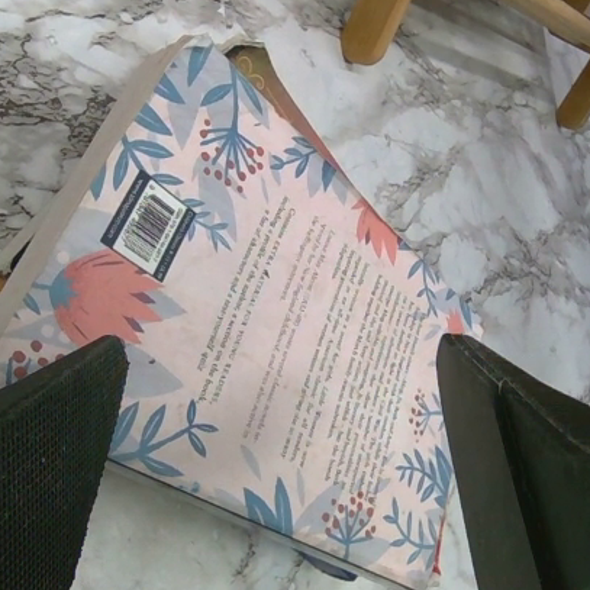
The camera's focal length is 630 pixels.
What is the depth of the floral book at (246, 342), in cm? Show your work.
Real size ≈ 12.8 cm
Edges: (181, 492), (328, 158)
Apparent size = √((328 - 181)² + (492 - 158)²) = 365 px
Distance = focal length · real size / apparent size = 630 · 12.8 / 365 = 22.1 cm
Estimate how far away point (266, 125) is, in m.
0.220
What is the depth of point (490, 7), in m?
0.560
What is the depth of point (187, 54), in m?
0.197
